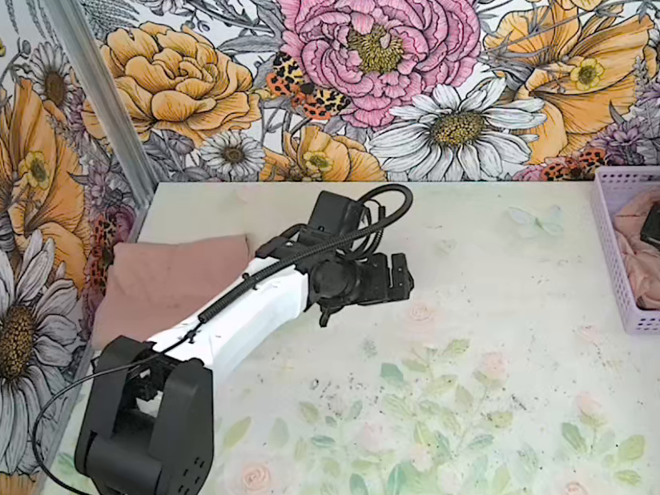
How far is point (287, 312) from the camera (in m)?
0.628
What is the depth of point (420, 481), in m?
0.863
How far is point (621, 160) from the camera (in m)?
1.244
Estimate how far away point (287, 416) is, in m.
0.928
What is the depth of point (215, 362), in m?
0.511
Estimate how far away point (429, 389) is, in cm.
95.8
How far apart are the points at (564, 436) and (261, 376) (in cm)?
47.9
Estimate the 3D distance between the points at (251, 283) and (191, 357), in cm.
11.0
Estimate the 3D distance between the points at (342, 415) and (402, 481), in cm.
13.7
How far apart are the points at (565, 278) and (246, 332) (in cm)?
70.2
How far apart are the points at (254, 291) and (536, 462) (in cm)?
51.7
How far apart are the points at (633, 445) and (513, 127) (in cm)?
60.3
